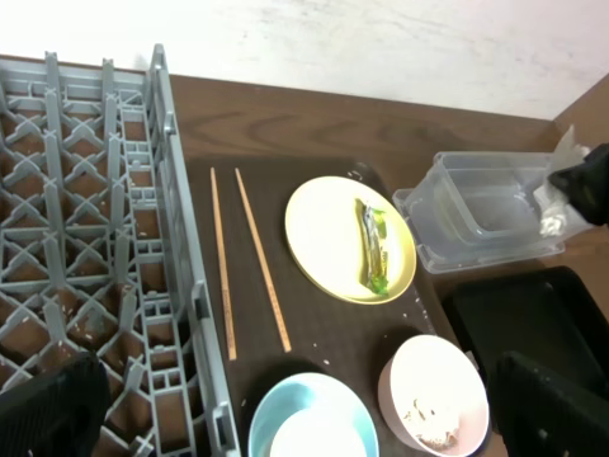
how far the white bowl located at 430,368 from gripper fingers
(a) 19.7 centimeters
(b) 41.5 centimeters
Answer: b
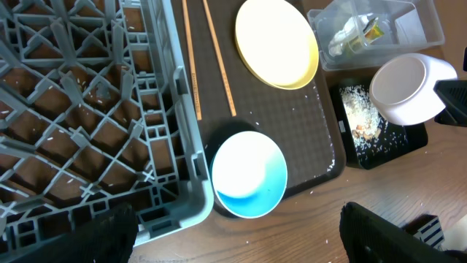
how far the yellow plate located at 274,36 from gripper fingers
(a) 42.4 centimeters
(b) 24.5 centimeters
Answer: a
